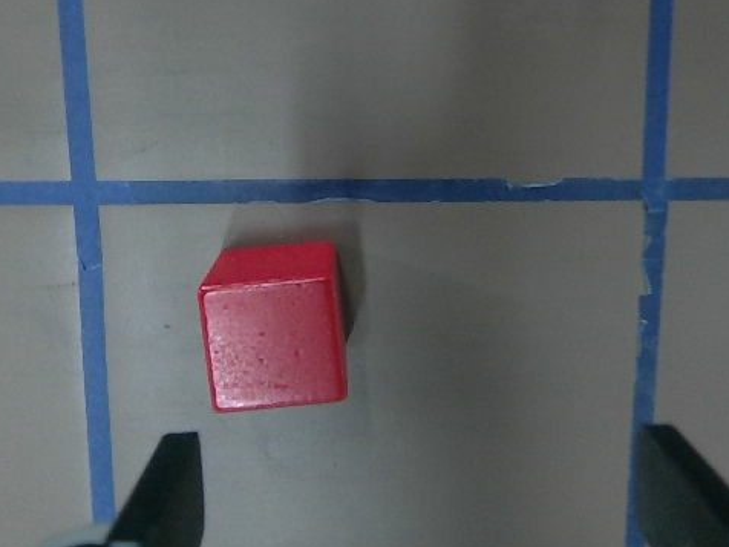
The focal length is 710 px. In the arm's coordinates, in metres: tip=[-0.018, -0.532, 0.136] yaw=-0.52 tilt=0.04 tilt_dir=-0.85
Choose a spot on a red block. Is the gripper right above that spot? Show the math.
Red block: at (270, 301)
Spot straight below the gripper: (377, 283)
Offset right in the image ≈ -0.040 m
Offset up in the image ≈ 0.008 m, ignoring height (the point only appears below the landing spot because of the viewpoint)
Image right, in the arm's axes = (cos(yaw), sin(yaw)) = (cos(-0.52), sin(-0.52)) = (0.868, -0.497)
Image up, in the arm's axes = (-sin(yaw), cos(yaw)) = (0.497, 0.868)
Move = offset right * image right + offset up * image up = -0.040 * (0.868, -0.497) + 0.008 * (0.497, 0.868) = (-0.031, 0.027) m
New position = tip + move = (-0.018, -0.532) + (-0.031, 0.027) = (-0.049, -0.505) m
Distance to move = sqrt((-0.031)^2 + 0.027^2) = 0.041 m
Lined up (within 0.02 m)? 0.041 >= 0.02, so no
